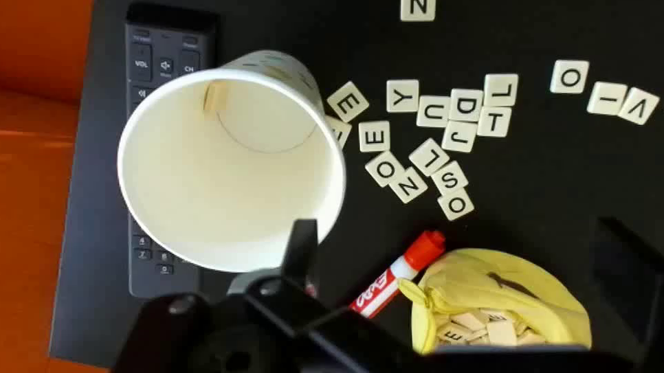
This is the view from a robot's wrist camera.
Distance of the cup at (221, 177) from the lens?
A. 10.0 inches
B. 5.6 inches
A.
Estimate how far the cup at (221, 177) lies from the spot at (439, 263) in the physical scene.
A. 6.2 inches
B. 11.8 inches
A.
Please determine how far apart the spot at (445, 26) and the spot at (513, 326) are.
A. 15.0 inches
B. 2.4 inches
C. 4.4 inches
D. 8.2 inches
D.
